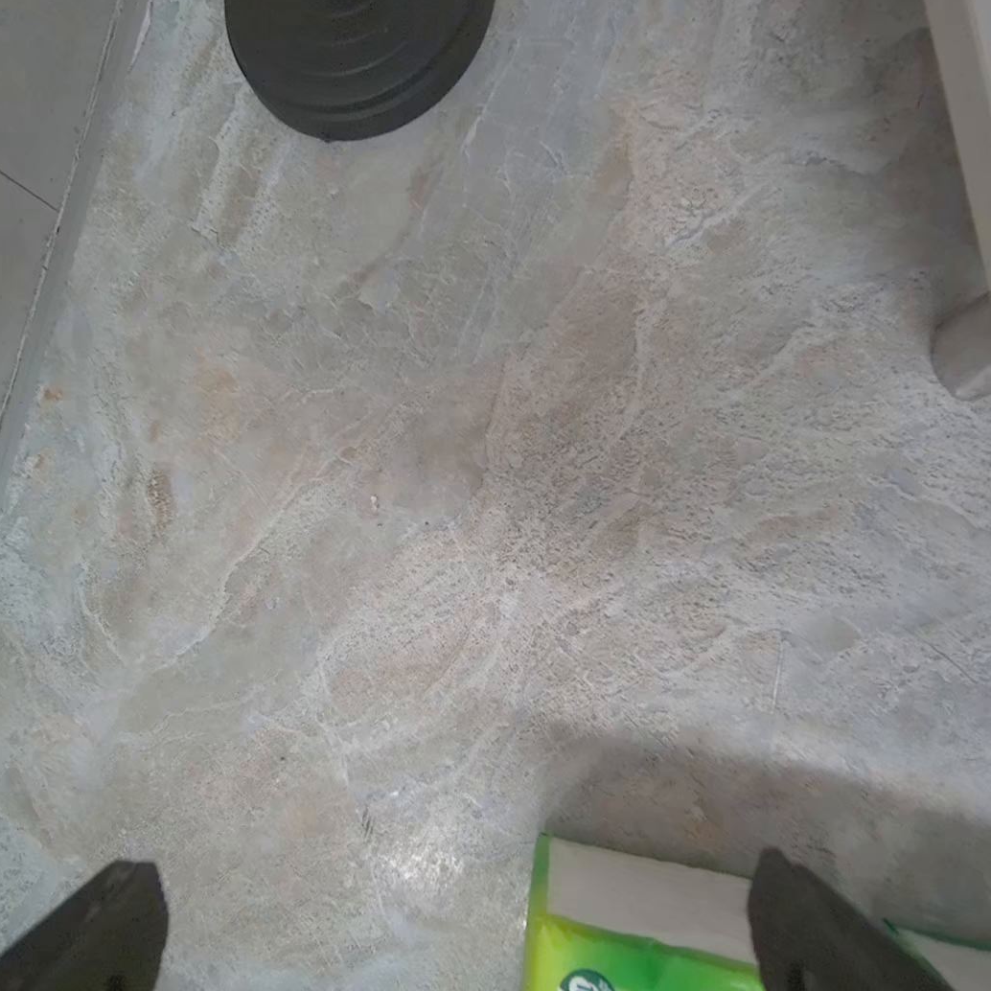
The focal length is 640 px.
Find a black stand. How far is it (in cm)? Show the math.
Pixel: (354, 11)
Edges: (227, 29), (485, 29)
Size in pixels = 485 − 227 = 258 px
Physical size ≈ 10.5 cm
Depth = focal length × physical size ÷ size in pixels = 640 × 10.5 ÷ 258 = 26.0 cm
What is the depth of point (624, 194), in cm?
23.8
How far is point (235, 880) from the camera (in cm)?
25.0
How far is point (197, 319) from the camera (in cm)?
27.0
